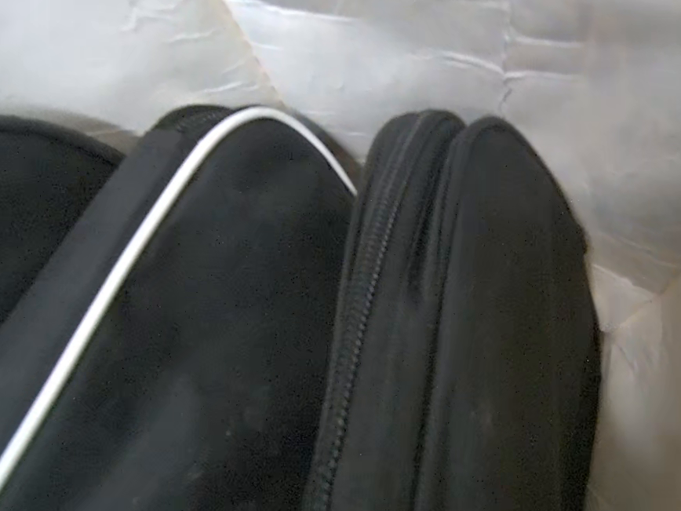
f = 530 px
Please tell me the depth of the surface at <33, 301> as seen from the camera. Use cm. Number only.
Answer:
14.8
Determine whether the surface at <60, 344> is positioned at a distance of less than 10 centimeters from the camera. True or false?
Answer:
False
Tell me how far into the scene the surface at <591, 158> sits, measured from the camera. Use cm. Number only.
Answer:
15.1
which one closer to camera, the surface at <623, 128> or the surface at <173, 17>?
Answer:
surface at <623, 128>
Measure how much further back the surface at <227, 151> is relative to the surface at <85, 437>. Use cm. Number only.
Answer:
3.3
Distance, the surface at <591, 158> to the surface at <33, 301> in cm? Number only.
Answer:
15.4
